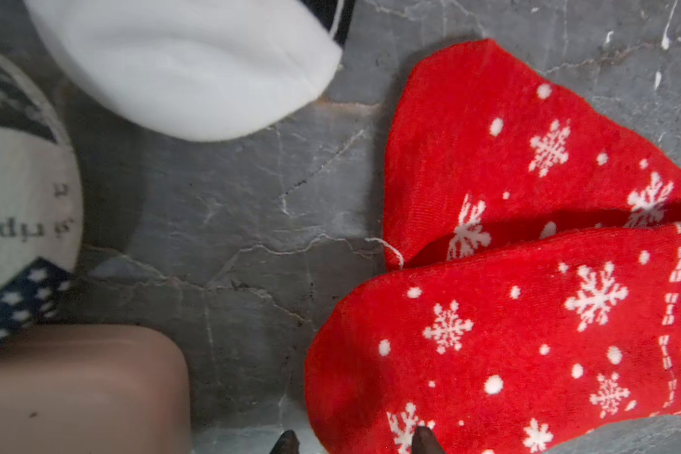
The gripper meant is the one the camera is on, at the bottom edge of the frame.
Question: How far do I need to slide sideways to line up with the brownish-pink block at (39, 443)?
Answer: left by 6.4 centimeters

